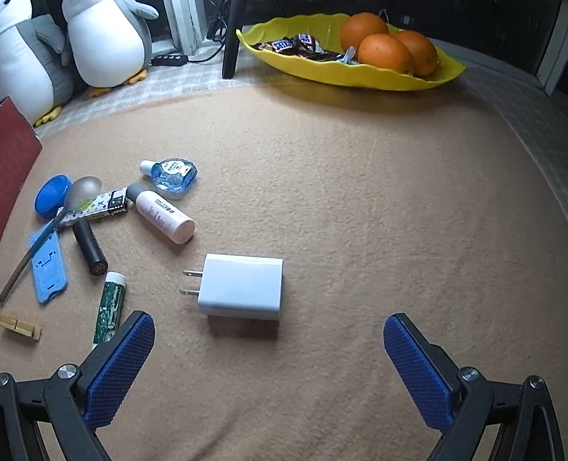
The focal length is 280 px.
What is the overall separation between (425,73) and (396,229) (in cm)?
25.4

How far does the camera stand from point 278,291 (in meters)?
0.149

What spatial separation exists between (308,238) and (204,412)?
0.440ft

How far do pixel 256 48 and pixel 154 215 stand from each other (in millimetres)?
250

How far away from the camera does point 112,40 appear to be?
0.853 feet

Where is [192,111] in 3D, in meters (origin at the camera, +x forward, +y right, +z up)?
(0.275, -0.101, 0.134)

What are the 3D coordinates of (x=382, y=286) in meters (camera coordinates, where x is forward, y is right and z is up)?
(0.173, 0.066, -0.037)

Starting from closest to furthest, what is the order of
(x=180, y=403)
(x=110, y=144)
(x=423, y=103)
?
(x=180, y=403)
(x=110, y=144)
(x=423, y=103)

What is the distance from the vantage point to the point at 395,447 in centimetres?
11.7

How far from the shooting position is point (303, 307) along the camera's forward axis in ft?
0.547

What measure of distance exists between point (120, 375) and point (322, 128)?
9.93 inches

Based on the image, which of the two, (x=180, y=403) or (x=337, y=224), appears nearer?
(x=180, y=403)

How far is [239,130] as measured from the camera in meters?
0.253

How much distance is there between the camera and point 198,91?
29.9 cm

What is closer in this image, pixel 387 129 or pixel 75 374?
pixel 75 374

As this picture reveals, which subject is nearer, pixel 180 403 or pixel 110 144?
pixel 180 403

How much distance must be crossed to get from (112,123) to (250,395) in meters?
0.331

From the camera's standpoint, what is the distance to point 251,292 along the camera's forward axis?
148 millimetres

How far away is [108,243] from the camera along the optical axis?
0.189 metres

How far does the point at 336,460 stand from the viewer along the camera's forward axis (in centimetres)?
11.6

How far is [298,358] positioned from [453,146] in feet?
0.859

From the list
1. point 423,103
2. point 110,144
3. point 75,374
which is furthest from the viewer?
point 423,103

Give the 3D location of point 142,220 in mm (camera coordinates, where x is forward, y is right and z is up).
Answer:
(200, -113, 9)
